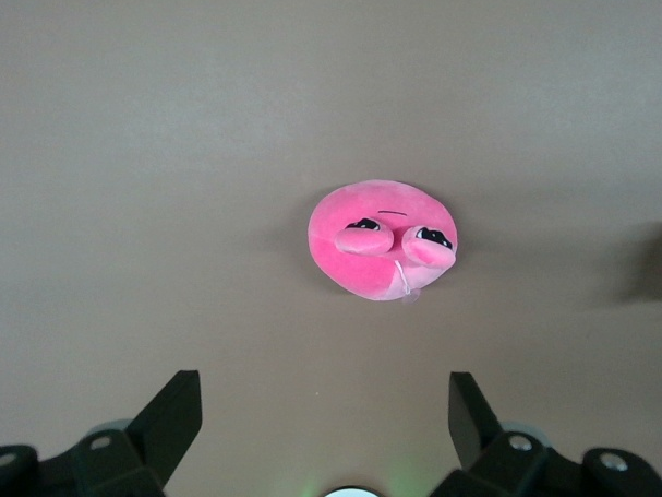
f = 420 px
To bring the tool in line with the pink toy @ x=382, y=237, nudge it right.
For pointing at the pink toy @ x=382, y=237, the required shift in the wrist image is up.
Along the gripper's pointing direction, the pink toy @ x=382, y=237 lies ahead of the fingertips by 0.276 m.
